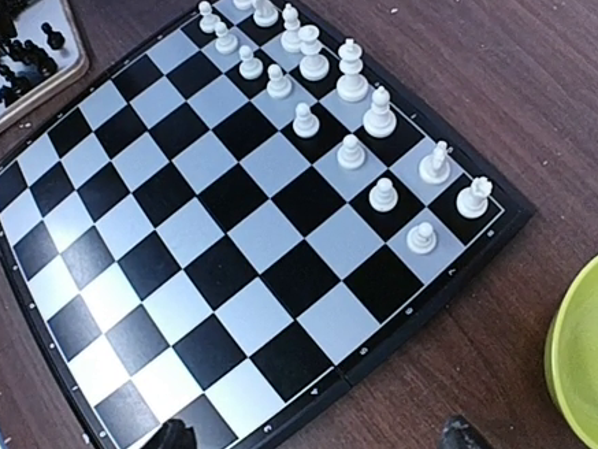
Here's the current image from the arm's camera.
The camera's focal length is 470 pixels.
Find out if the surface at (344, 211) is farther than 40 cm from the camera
no

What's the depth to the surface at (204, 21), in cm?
31.2

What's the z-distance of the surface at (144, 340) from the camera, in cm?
25.0

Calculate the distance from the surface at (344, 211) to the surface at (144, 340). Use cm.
13.5

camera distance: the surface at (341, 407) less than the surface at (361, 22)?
yes

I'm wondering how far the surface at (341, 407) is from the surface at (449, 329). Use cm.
7.4

